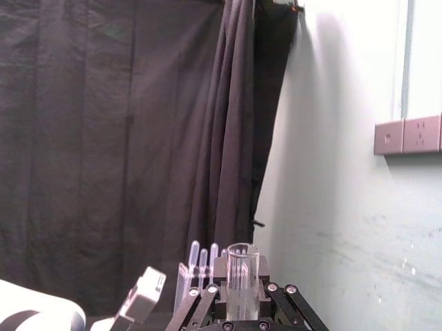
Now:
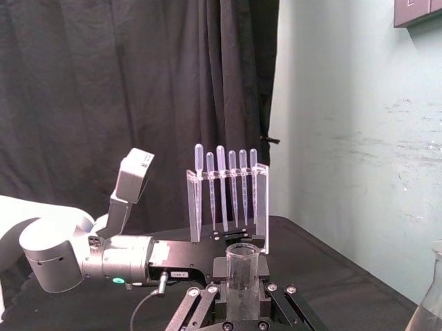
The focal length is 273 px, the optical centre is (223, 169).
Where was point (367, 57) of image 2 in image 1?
[350, 170]
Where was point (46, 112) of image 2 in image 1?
[44, 164]
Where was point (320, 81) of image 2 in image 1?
[307, 178]
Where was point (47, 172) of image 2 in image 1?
[27, 224]
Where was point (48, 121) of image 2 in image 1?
[44, 173]
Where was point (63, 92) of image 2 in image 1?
[66, 149]
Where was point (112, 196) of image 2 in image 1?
[123, 314]
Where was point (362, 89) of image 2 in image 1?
[345, 196]
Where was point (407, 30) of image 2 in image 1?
[385, 158]
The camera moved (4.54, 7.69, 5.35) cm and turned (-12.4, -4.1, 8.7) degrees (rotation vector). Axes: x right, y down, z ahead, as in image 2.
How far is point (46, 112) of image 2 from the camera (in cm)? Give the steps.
Match in image 1: (44, 164)
Lens distortion: small
Corrected for the turn = (44, 164) rotated by (12.4, 4.1, -8.7) degrees = (65, 131)
Shift in x = 65 - 46 = 19 px
Pixels from centre = 65 - 223 = -158 px
Depth = (focal length × move right - pixels from centre × move ahead) / shift = (273 × 4.54 - (-158) × 5.35) / 19 = (1239.42 - (-845.3)) / 19 = 2084.72 / 19 = 109.7 cm
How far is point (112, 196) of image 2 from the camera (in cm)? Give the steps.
Match in image 1: (123, 314)
Lens distortion: small
Corrected for the turn = (123, 314) rotated by (12.4, 4.1, -8.7) degrees = (168, 254)
Shift in y = 254 - 196 = 58 px
Pixels from centre = 254 - 169 = 85 px
Depth = (focal length × move down - pixels from centre × move ahead) / shift = (273 × 7.69 - 85 × 5.35) / 58 = (2099.37 - 454.75) / 58 = 1644.62 / 58 = 28.4 cm
